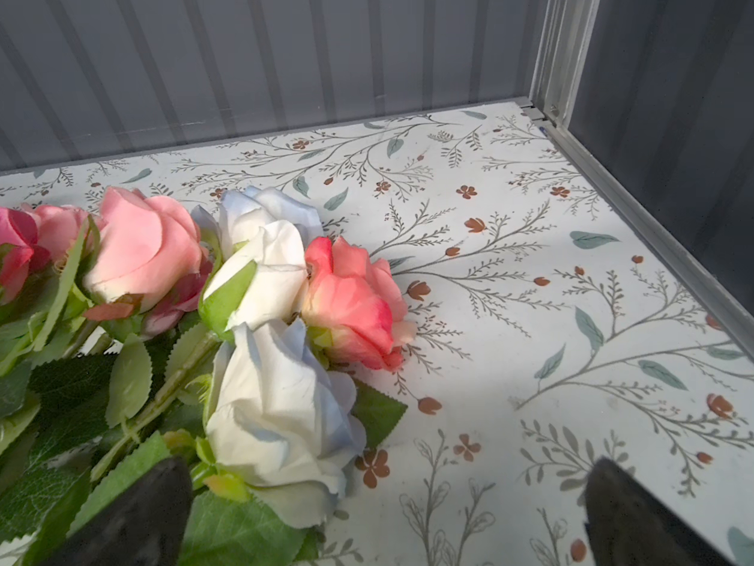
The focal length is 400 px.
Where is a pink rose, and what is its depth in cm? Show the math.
Pixel: (353, 303)
Endpoints: (305, 299), (406, 307)
Apparent size = √((406 − 305)² + (307 − 299)²) = 101 px
Real size ≈ 5.1 cm
Depth = focal length × real size ÷ apparent size = 400 × 5.1 ÷ 101 = 20.2 cm
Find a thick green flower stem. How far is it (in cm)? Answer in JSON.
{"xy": [173, 383], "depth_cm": 18.7}
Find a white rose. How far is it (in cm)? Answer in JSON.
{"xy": [285, 435], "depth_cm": 14.5}
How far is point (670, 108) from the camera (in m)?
0.332
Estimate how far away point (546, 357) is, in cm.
22.5
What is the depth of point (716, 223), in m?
0.306
